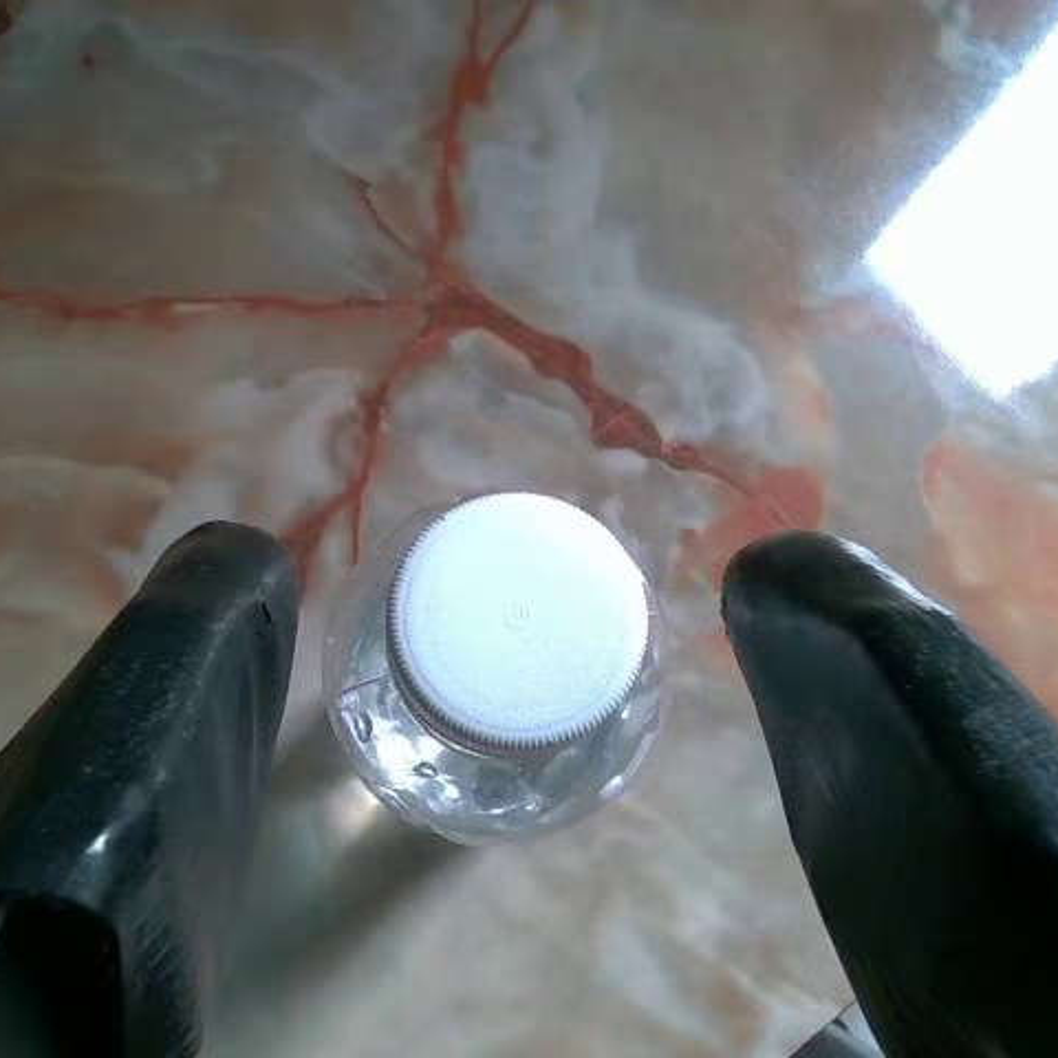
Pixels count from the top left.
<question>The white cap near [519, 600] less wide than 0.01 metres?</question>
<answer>no</answer>
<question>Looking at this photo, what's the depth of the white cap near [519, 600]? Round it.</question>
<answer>10 centimetres from the camera.</answer>
